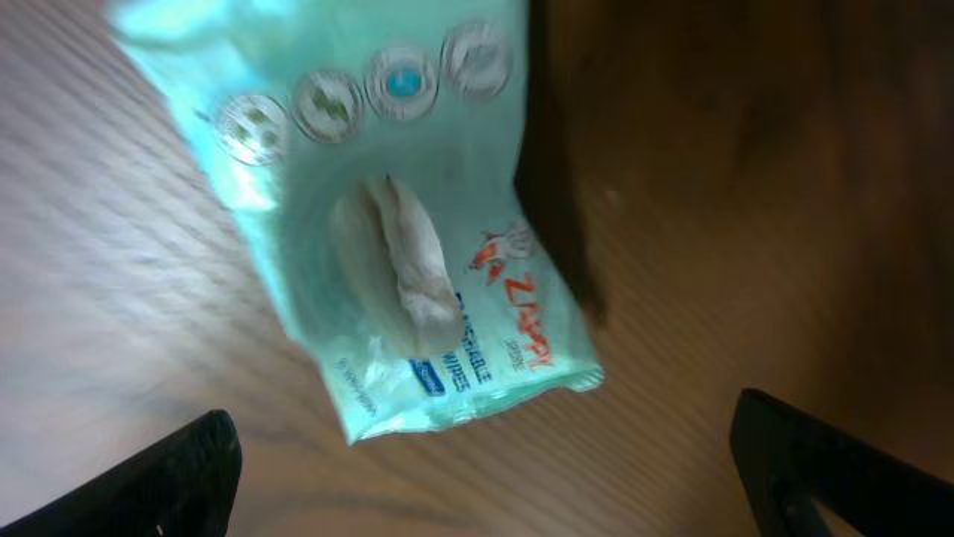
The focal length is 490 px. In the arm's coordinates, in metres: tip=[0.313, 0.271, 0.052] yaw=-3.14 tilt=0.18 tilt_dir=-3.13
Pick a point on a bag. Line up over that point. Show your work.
Bag: at (346, 99)
Spot straight below the gripper: (454, 366)
Offset right in the picture: about -0.020 m
Offset up in the picture: about 0.062 m
Picture right, in the arm's axes = (cos(yaw), sin(yaw)) = (cos(-3.14), sin(-3.14)) = (-1.000, -0.002)
Picture up, in the arm's axes = (-sin(yaw), cos(yaw)) = (0.002, -1.000)
Move = offset right * picture right + offset up * picture up = -0.020 * (-1.000, -0.002) + 0.062 * (0.002, -1.000) = (0.020, -0.062) m
New position = tip + move = (0.313, 0.271) + (0.020, -0.062) = (0.333, 0.209) m
Length of the move = sqrt(0.020^2 + (-0.062)^2) = 0.065 m
Lined up to begin with (within 0.02 m)? 0.065 >= 0.02, so no
